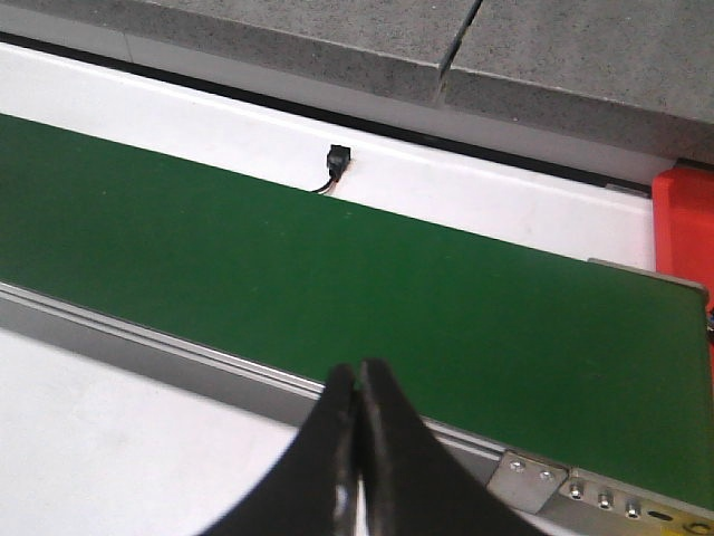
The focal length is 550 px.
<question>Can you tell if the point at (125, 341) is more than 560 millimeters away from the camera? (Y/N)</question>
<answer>N</answer>
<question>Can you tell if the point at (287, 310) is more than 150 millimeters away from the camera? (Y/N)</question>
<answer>Y</answer>
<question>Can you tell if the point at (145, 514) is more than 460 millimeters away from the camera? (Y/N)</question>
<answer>N</answer>
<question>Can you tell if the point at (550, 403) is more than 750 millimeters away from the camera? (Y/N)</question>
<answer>N</answer>
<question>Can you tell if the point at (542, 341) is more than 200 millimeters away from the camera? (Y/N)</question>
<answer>Y</answer>
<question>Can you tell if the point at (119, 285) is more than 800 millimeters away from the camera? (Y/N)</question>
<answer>N</answer>
